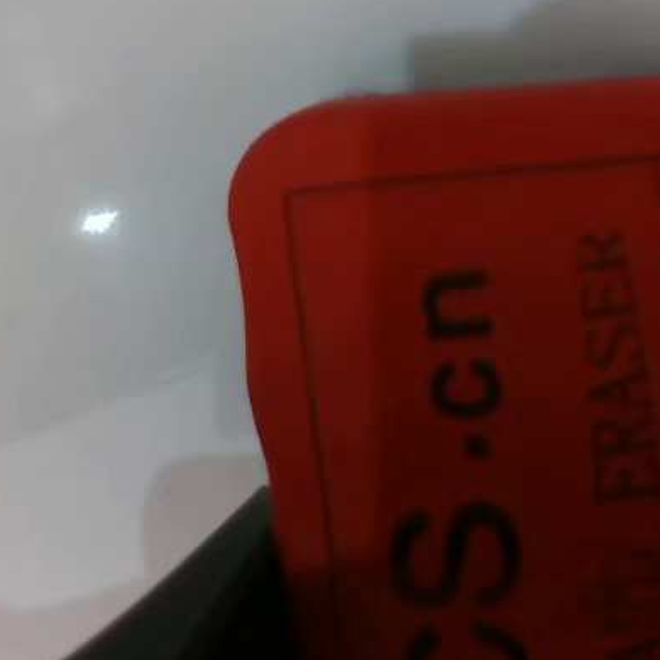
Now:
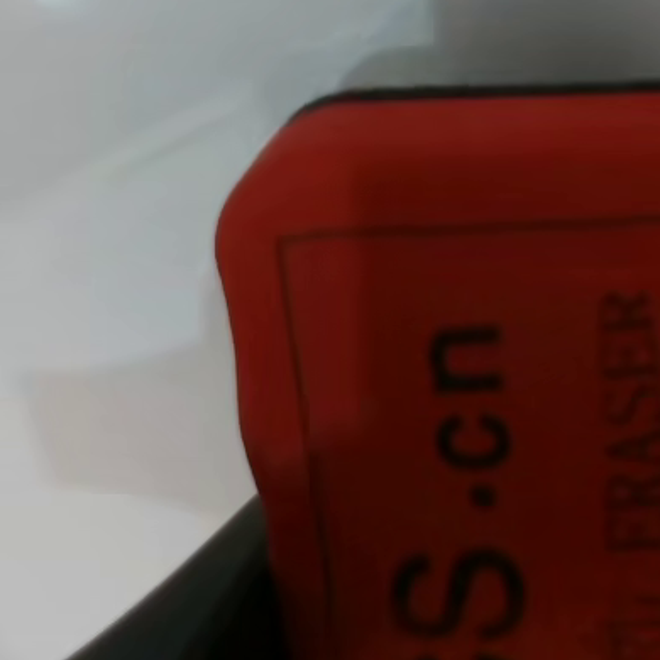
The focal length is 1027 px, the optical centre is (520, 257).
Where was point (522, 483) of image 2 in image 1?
moved
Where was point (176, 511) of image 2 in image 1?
out of view
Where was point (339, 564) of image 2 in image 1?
moved
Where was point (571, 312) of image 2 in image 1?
moved
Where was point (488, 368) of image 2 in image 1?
moved
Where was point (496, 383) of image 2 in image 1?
moved
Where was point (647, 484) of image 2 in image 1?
moved
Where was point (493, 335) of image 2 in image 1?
moved
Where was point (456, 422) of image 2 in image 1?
moved
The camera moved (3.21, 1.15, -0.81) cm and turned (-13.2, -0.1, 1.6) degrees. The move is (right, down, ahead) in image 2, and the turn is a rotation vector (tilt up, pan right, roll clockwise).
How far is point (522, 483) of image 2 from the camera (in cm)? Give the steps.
Same point in image 1: it moved, so can't triangulate
Estimated depth ≈ 8.5 cm
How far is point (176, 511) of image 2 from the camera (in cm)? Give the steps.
Same point in image 1: out of view, so can't triangulate
Estimated depth ≈ 15.5 cm
